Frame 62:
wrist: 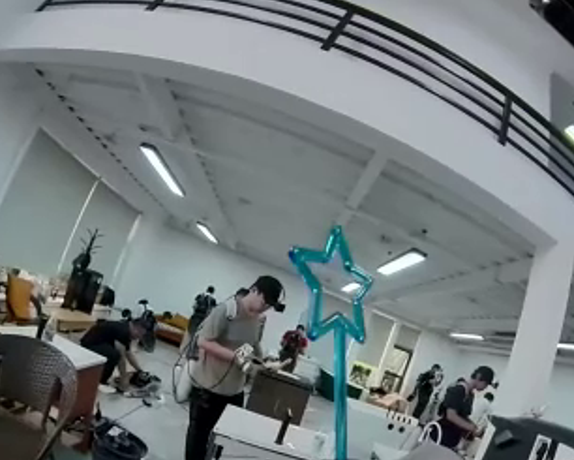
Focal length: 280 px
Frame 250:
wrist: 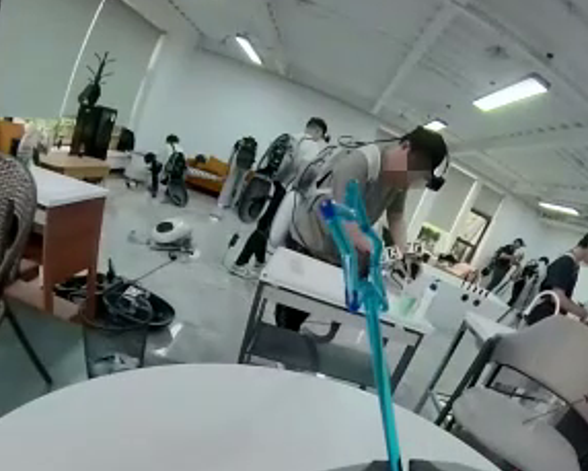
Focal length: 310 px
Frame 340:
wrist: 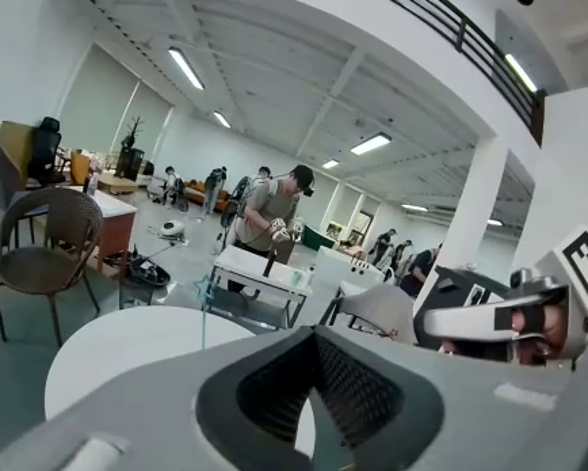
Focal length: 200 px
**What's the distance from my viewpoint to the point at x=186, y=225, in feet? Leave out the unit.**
13.4

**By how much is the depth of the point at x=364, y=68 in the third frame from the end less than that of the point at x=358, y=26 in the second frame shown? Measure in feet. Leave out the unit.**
4.8

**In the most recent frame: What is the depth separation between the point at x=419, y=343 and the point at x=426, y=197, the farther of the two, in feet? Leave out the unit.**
9.9

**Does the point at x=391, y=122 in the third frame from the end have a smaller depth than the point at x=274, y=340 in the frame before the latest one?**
No.

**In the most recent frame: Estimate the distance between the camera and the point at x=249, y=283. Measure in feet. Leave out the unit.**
4.6

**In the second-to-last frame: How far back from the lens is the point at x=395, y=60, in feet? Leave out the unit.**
12.2

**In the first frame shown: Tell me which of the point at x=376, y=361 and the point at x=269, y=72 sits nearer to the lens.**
point at x=269, y=72

